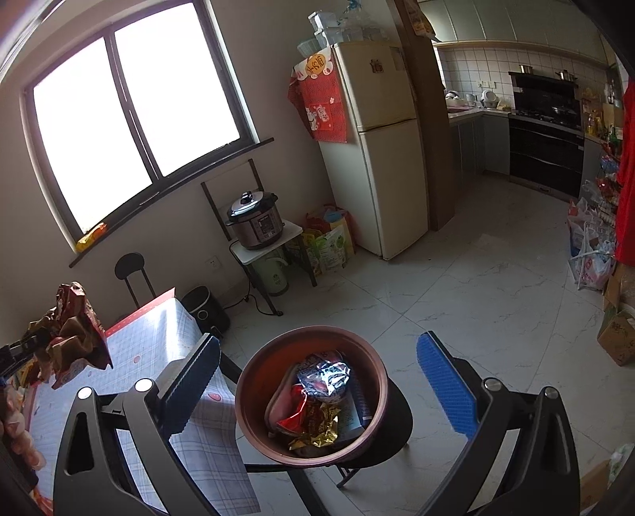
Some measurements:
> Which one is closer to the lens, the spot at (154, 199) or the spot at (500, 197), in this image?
The spot at (154, 199).
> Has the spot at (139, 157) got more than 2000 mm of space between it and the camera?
No.
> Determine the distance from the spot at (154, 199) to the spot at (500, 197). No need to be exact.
2884 mm.
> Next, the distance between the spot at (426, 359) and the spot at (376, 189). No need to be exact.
1317 mm.
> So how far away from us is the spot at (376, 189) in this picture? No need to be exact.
1301 mm.
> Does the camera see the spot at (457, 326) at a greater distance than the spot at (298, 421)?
Yes.
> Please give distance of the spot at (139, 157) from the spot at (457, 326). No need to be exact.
2114 mm.
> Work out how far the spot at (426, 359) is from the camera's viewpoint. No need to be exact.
102 mm.
